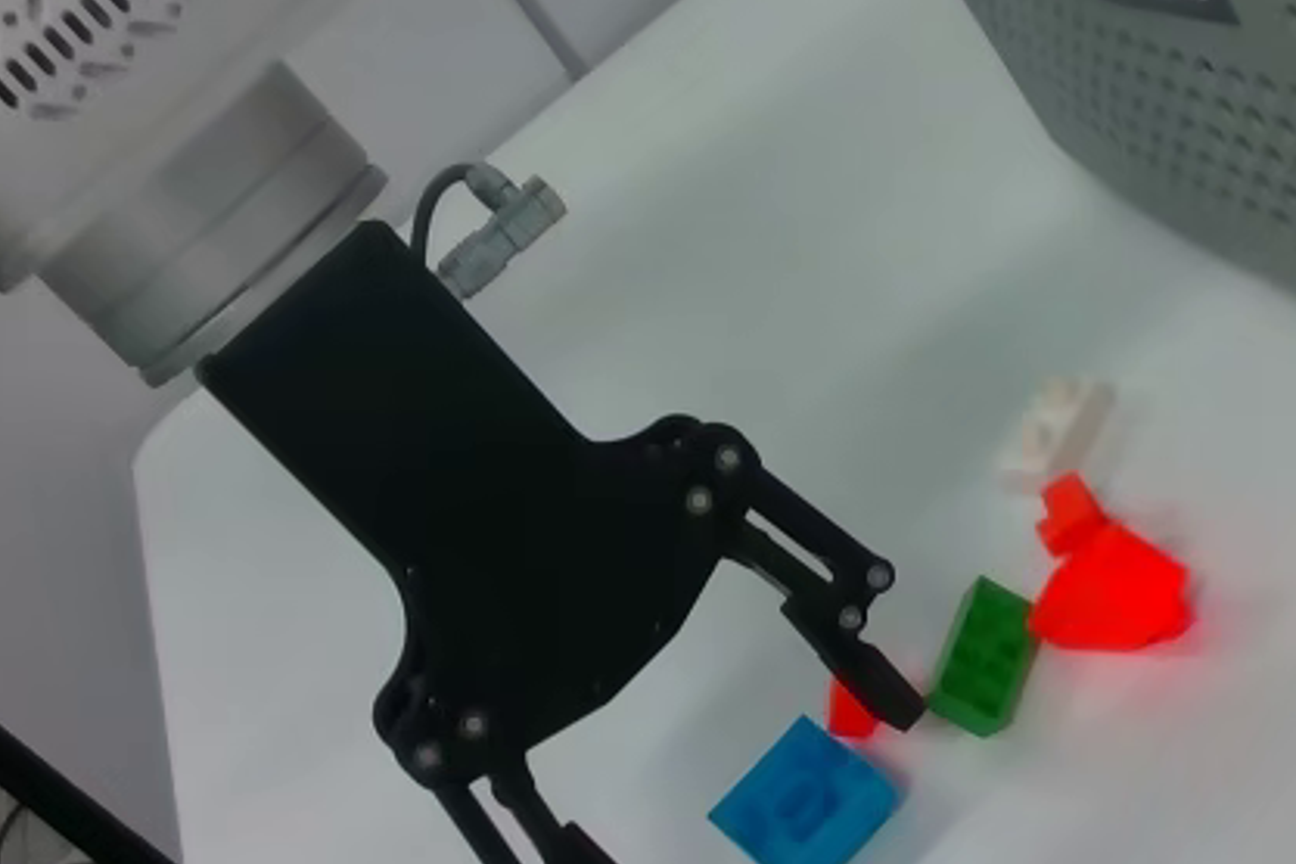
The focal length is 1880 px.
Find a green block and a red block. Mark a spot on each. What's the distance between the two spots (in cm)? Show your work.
Green block: pixel (983, 654), depth ~ 40.2 cm
Red block: pixel (1114, 588), depth ~ 39.0 cm
Offset across the image ~ 3.0 cm
Depth offset = 40.2 - 39.0 = 1.2 cm
Total distance = sqrt(offset across the image**2 + depth offset**2) = sqrt(3.0**2 + 1.2**2) = 3.2 cm
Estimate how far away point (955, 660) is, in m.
0.400
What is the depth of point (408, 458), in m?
0.333
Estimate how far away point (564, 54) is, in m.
0.831
